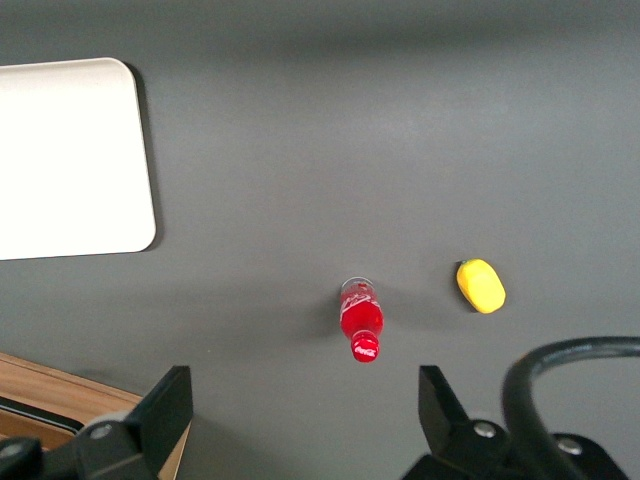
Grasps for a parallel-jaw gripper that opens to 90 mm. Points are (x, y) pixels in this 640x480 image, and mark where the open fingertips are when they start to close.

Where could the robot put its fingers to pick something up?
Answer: [[454, 293], [499, 272]]

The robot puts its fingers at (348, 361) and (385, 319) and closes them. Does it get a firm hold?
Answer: Yes

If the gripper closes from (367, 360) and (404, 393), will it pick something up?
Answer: No

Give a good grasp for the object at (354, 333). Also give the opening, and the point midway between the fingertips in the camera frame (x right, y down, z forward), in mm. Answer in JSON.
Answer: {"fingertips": [[339, 337], [385, 328]], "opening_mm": 50, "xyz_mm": [40, 98, 410]}

